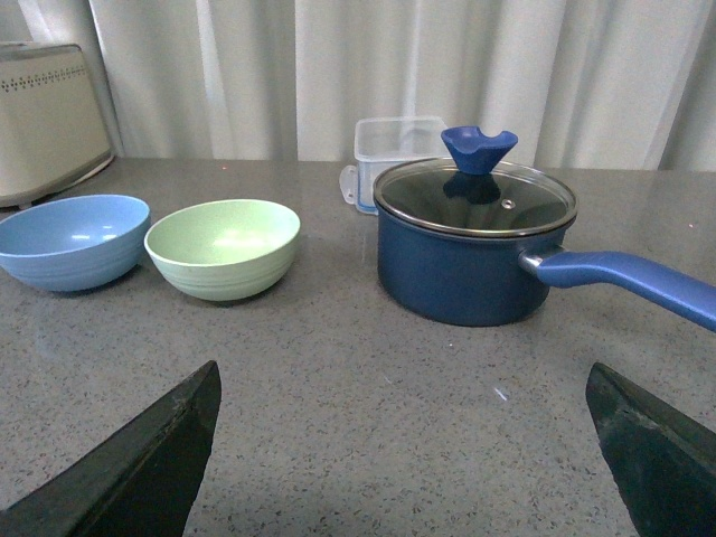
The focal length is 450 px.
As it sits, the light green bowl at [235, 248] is six centimetres tall.
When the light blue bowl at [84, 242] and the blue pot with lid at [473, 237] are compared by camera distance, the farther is the light blue bowl.
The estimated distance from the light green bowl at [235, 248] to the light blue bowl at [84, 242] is sixteen centimetres.
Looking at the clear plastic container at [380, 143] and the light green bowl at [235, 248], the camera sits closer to the light green bowl.
